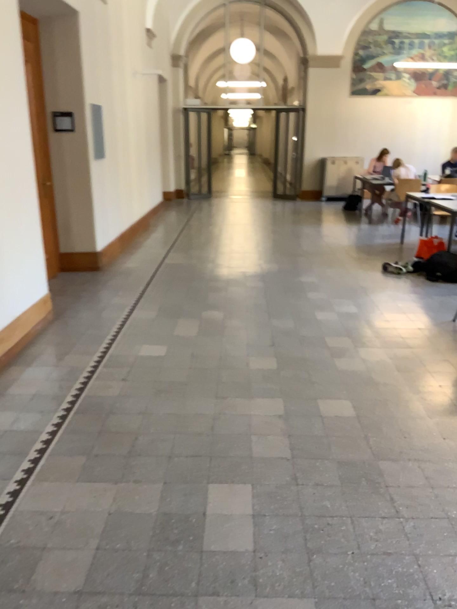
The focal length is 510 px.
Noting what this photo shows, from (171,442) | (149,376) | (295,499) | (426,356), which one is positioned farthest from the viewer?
(426,356)

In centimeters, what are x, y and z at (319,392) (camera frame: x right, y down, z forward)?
(56, 58, 314)

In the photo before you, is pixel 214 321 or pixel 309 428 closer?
pixel 309 428

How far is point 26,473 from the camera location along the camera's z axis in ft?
7.72

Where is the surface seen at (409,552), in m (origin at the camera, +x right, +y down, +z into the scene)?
(0.69, 0.96, 1.94)

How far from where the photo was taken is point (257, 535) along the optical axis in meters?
2.01

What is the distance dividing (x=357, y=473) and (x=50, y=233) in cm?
355

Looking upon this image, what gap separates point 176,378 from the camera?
3318 millimetres

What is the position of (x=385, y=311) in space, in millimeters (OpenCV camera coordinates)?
(1411, 124, 4562)

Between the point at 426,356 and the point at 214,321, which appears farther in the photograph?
the point at 214,321

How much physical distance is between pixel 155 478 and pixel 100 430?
20.5 inches

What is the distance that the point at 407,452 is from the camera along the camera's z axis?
8.34 ft

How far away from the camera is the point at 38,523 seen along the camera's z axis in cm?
206

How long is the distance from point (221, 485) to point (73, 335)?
2125mm

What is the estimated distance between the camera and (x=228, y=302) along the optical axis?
4734 millimetres

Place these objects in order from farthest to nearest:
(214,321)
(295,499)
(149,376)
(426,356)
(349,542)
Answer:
(214,321)
(426,356)
(149,376)
(295,499)
(349,542)

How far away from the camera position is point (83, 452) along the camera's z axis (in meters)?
2.53

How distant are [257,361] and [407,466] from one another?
1.35 metres

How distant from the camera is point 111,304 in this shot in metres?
4.68

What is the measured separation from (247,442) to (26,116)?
289 cm

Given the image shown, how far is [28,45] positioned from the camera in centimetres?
428

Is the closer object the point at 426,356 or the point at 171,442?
the point at 171,442

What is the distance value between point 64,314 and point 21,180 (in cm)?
120
